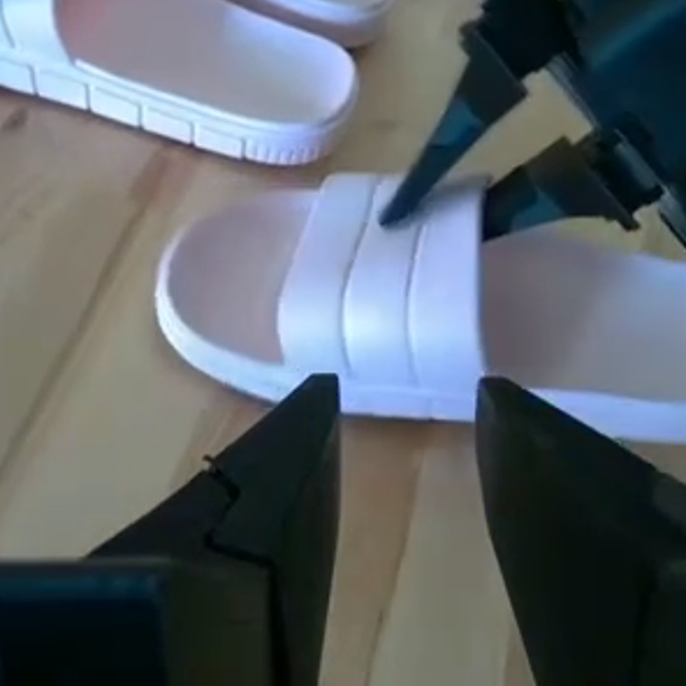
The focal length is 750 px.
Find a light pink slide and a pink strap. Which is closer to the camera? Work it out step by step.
Light pink slide: pixel (86, 28), depth: about 33.6 cm
Pink strap: pixel (378, 300), depth: about 26.9 cm
Compare the depths: 26.9 < 33.6
Closer to the camera: pink strap
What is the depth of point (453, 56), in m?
0.46
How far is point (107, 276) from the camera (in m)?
0.31
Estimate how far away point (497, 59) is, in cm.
23.5
